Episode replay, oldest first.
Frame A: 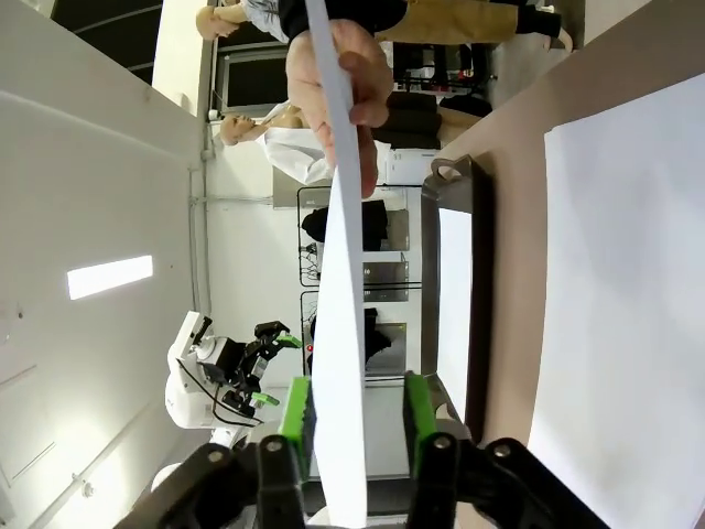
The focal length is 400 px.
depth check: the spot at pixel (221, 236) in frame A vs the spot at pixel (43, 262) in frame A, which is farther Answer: The spot at pixel (221, 236) in frame A.
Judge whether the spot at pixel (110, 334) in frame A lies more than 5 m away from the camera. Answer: Nope.
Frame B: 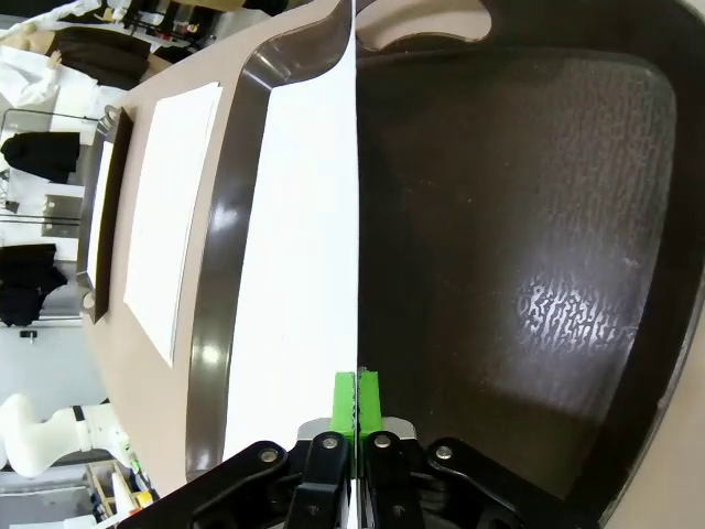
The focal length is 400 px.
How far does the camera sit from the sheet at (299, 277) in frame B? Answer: 0.23 m.
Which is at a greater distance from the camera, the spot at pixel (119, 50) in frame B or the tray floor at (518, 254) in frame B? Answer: The spot at pixel (119, 50) in frame B.
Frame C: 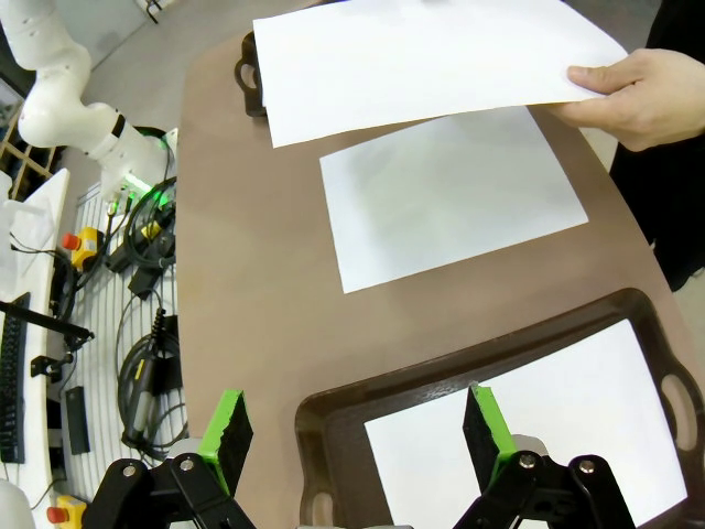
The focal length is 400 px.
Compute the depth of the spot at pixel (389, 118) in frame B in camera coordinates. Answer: 0.19 m.
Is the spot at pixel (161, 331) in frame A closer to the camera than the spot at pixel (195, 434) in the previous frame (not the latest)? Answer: Nope.
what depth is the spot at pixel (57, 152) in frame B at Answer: 3.09 m.
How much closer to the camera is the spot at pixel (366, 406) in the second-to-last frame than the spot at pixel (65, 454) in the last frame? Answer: 0.56 m.
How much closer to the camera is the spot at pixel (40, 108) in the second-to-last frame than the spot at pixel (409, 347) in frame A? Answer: 2.01 m.
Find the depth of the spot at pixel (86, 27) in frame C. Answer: 3.18 m.
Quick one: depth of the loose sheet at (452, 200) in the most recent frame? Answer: 0.46 m.
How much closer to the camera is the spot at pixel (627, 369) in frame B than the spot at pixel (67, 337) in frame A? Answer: 1.84 m.
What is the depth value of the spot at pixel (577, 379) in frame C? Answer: 0.34 m.
